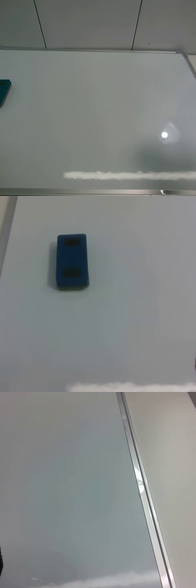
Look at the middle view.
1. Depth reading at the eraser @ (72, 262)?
417 mm
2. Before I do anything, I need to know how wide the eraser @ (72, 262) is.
65 mm
